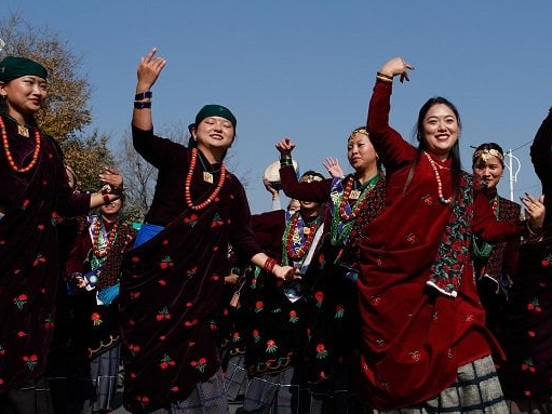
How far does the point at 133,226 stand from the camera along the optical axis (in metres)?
8.19

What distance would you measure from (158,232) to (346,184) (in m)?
1.66

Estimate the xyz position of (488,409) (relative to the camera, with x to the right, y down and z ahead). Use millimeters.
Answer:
(1171, 1113, 4836)

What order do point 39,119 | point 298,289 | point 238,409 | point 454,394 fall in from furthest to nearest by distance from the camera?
point 39,119, point 238,409, point 298,289, point 454,394

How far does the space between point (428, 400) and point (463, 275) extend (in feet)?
2.48

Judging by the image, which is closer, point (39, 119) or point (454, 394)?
point (454, 394)

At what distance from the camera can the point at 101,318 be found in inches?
323

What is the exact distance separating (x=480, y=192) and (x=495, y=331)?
1.39m

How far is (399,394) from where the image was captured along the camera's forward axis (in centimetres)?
497

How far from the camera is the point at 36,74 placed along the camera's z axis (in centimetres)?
551

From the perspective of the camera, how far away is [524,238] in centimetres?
596

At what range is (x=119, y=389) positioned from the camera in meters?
10.3

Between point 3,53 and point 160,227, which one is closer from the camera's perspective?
point 160,227

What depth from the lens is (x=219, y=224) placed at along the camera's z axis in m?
5.56

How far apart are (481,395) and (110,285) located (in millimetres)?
3970

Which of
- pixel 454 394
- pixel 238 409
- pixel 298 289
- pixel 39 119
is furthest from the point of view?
pixel 39 119

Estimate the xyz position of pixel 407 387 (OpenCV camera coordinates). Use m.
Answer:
(0.74, 1.01, 4.94)

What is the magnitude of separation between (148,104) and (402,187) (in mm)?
1553

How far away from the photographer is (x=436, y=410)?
493 centimetres

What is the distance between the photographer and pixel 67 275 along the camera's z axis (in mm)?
7797

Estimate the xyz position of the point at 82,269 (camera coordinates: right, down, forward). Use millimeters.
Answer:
(-1682, 548, 7916)

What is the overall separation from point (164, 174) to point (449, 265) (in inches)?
71.5

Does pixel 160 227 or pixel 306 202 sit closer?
pixel 160 227
